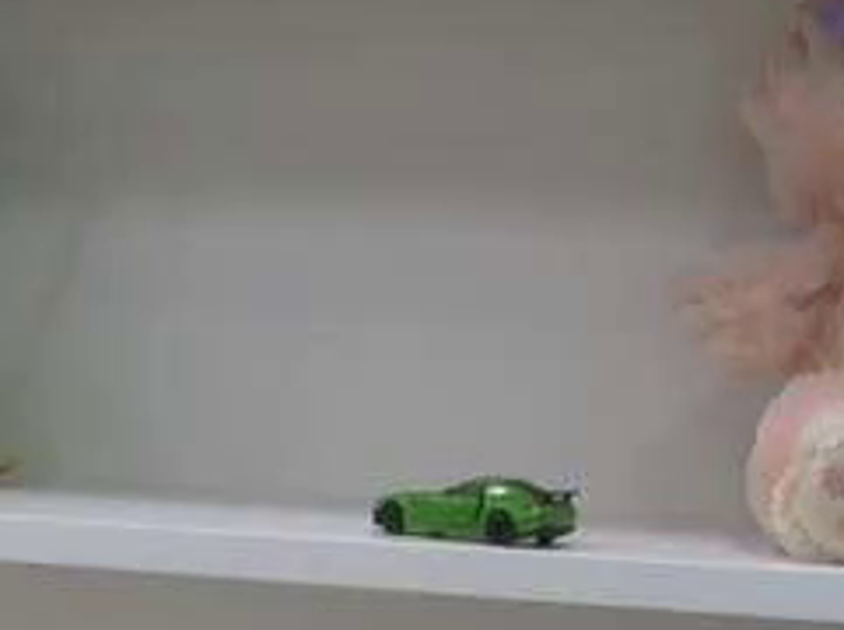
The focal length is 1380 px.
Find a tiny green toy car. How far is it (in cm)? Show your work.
Position in the image: (495, 509)
Endpoints: (384, 500), (575, 519)
Span in pixels = √((575 − 384)² + (519 − 500)²) = 192 px
Real span ≈ 7.6 cm
Distance = focal length × real span / span in pixels = 1380 × 7.6 / 192 = 54.6 cm
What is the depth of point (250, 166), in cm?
77.1
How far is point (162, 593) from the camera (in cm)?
77.9
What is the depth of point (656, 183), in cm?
72.5
